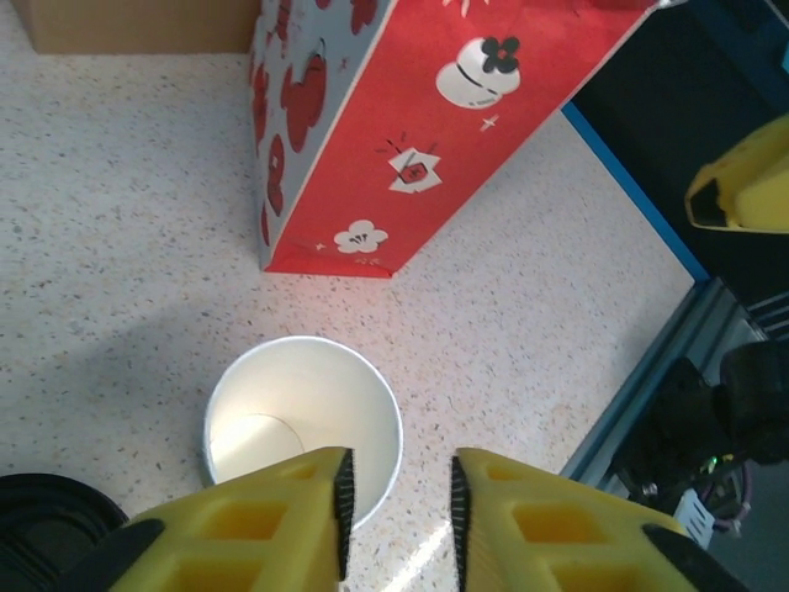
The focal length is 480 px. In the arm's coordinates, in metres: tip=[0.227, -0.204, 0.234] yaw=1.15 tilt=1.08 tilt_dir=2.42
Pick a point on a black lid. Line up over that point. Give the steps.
Black lid: at (56, 518)
Where the gripper would land: (208, 536)
Error right in the picture ≈ -0.070 m
Error up in the picture ≈ 0.003 m
Picture right, in the arm's axes = (cos(yaw), sin(yaw)) = (cos(1.15), sin(1.15)) = (0.408, 0.913)
Picture up, in the arm's axes = (-sin(yaw), cos(yaw)) = (-0.913, 0.408)
Move = error right * picture right + error up * picture up = -0.070 * (0.408, 0.913) + 0.003 * (-0.913, 0.408) = (-0.031, -0.063) m
Goal = tip + move = (0.227, -0.204) + (-0.031, -0.063) = (0.196, -0.267) m
Distance to move = sqrt((-0.031)^2 + (-0.063)^2) = 0.070 m
Lined up before the move (within 0.02 m)? 0.070 >= 0.02, so no
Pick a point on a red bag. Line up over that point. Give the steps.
Red bag: at (390, 105)
Where the gripper would land: (208, 536)
Error right in the picture ≈ 0.020 m
Error up in the picture ≈ 0.175 m
Picture right, in the arm's axes = (cos(yaw), sin(yaw)) = (cos(1.15), sin(1.15)) = (0.408, 0.913)
Picture up, in the arm's axes = (-sin(yaw), cos(yaw)) = (-0.913, 0.408)
Move = error right * picture right + error up * picture up = 0.020 * (0.408, 0.913) + 0.175 * (-0.913, 0.408) = (-0.152, 0.090) m
Goal = tip + move = (0.227, -0.204) + (-0.152, 0.090) = (0.075, -0.114) m
Distance to move = sqrt((-0.152)^2 + 0.090^2) = 0.177 m
Lined up before the move (within 0.02 m)? 0.177 >= 0.02, so no
